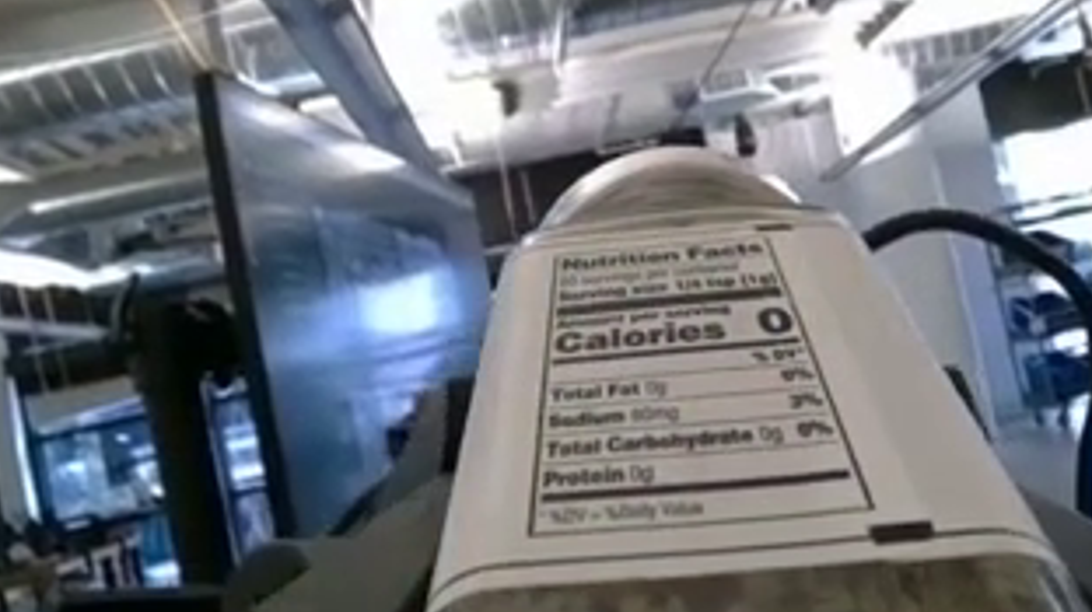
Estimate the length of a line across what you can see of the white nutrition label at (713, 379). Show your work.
Actual size ≈ 2.3 cm
Endpoints: (544, 392), (820, 372)
Apparent size = √((820 − 544)² + (392 − 372)²) = 277 px
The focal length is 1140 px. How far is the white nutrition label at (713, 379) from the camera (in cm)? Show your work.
Depth = focal length × actual size / apparent size = 1140 × 2.3 / 277 = 9.5 cm
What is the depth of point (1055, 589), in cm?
7.1
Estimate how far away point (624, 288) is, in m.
0.111
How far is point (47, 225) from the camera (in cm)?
520.1
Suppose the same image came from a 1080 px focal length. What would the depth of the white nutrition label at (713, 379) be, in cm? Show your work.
Depth = focal length × actual size / apparent size = 1080 × 2.3 / 277 = 9.0 cm
